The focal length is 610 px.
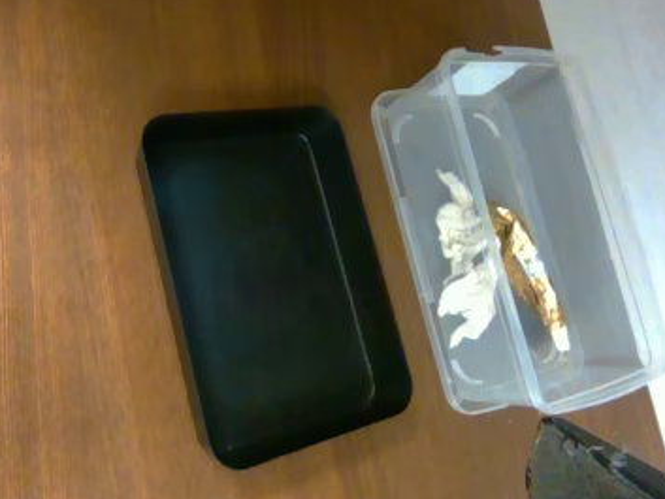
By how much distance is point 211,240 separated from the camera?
0.49m

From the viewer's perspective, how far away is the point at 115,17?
491mm

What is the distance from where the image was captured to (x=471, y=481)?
1.913ft

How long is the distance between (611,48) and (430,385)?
0.46 m

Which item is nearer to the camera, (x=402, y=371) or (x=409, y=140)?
(x=402, y=371)

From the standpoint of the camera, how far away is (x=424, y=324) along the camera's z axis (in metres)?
0.59

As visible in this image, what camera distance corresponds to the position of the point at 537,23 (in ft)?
2.65

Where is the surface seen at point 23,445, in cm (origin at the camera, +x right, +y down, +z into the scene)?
(-20.7, 13.2, 38.5)

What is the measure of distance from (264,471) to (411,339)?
0.611 feet

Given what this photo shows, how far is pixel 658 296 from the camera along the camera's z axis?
0.74 metres

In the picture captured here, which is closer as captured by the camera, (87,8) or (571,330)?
(87,8)

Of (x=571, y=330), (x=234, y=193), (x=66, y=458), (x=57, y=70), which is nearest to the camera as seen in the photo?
(x=66, y=458)

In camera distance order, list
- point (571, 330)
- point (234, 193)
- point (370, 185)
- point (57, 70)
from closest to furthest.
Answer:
point (57, 70) → point (234, 193) → point (370, 185) → point (571, 330)

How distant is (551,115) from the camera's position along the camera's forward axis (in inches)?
26.49

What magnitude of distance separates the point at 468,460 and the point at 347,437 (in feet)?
0.44

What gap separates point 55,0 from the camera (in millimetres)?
465

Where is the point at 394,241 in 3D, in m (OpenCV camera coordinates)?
(0.056, -0.007, 0.596)

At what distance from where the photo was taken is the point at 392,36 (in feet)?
2.17

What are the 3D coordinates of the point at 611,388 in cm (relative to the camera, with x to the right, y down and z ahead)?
(23.6, 12.0, 56.6)

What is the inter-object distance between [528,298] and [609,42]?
334mm

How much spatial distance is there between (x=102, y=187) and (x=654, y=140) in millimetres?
597

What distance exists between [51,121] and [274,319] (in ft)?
0.78

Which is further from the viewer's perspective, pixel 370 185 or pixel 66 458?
pixel 370 185
